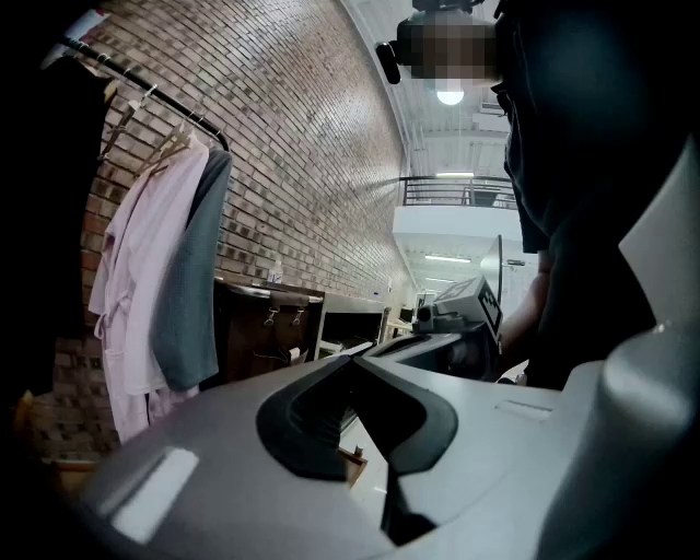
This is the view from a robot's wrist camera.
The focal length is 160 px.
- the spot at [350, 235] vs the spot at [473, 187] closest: the spot at [350, 235]
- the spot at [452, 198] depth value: 2.92 metres
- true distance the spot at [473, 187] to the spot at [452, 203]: 0.66 metres
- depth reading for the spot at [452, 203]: 2.85 metres
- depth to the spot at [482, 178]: 2.65 metres
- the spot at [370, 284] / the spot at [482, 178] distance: 3.40 metres
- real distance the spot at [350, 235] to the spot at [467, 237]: 2.37 metres
